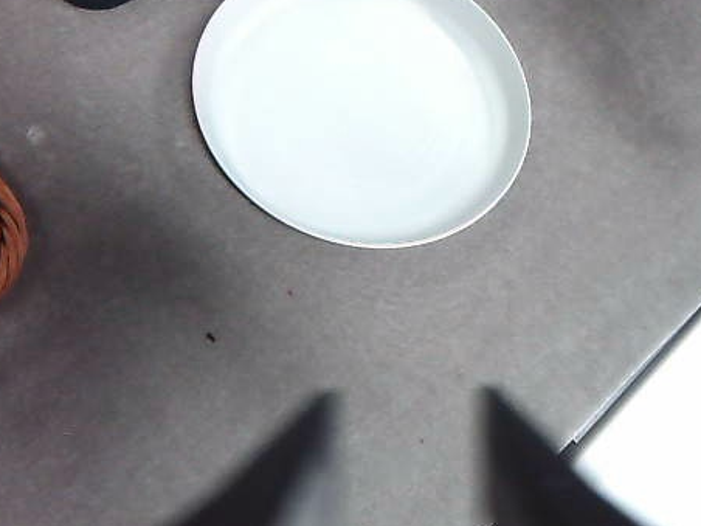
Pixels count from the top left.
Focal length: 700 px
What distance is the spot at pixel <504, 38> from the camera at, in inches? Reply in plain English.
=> The spot at pixel <504, 38> is at a depth of 16.0in.
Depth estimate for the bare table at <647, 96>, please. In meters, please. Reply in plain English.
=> The distance from the camera to the bare table at <647, 96> is 0.434m.
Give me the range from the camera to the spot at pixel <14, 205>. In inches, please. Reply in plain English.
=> The range from the camera to the spot at pixel <14, 205> is 11.5in.
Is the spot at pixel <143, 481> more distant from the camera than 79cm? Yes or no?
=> No.
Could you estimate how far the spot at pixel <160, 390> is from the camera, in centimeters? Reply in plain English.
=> Looking through the camera, the spot at pixel <160, 390> is about 33.5cm away.
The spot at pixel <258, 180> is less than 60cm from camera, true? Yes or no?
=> Yes.
